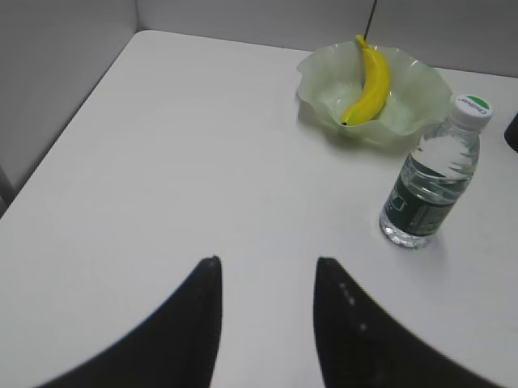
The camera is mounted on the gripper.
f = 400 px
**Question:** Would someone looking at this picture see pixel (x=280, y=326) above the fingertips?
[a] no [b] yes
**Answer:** a

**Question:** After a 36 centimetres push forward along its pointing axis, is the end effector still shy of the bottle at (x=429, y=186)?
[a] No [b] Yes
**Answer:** a

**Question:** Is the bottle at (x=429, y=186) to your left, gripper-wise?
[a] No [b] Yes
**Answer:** a

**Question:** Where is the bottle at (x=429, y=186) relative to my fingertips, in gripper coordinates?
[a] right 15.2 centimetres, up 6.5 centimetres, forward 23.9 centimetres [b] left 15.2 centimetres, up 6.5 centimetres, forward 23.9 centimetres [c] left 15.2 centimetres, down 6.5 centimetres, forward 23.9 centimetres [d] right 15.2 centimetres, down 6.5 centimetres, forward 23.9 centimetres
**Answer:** d

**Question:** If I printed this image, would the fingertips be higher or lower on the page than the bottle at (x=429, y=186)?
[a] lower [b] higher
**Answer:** a

